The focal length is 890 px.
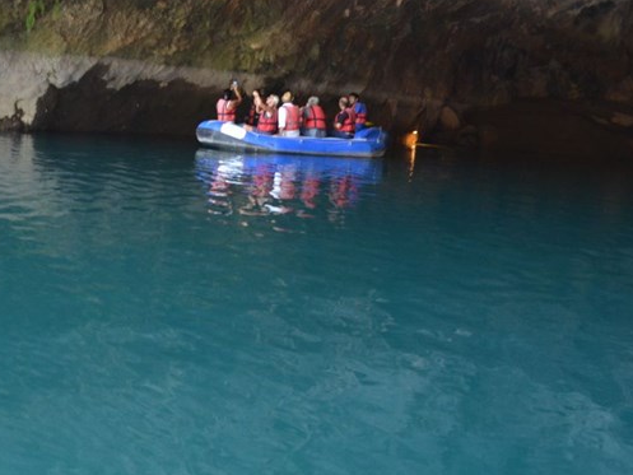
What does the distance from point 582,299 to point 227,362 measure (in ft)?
11.2

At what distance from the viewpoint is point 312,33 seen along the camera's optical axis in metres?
19.7

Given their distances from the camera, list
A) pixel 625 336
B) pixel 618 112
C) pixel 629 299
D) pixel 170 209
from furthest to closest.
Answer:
pixel 618 112 → pixel 170 209 → pixel 629 299 → pixel 625 336

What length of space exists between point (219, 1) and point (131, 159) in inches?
187

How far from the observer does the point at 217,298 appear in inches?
241

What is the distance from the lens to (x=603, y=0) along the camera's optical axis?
1984 centimetres

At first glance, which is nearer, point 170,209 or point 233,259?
point 233,259

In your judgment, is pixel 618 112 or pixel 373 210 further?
pixel 618 112

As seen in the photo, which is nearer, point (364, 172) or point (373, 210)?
point (373, 210)

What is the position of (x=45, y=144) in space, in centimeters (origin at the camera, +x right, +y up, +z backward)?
(-510, 175, -1648)

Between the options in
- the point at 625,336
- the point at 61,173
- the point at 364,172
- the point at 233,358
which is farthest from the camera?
the point at 364,172

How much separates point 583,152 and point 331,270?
63.5 feet

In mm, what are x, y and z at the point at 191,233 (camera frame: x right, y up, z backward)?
(-1192, 37, -8456)

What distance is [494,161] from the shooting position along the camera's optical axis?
68.8 feet

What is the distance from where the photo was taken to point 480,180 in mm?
16151

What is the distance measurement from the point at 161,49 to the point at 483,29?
8.43 meters

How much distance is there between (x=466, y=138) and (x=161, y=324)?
21.1 m

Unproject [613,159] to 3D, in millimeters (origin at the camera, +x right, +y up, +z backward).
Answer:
(7959, 2098, -24627)

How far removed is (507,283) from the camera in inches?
294

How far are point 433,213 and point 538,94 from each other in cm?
1672

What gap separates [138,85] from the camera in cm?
1963

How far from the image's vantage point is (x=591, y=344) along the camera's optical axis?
584cm

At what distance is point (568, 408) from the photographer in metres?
4.61
